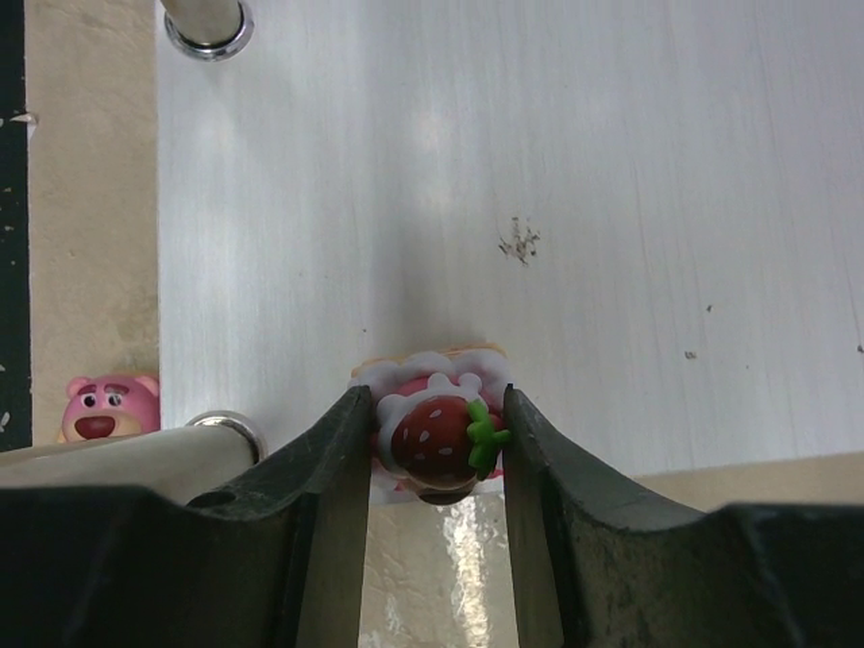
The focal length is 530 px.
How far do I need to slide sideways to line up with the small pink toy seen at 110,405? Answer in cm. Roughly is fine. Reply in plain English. That's 13 cm to the left.
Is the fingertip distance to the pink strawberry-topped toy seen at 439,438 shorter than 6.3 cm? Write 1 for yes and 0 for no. 1
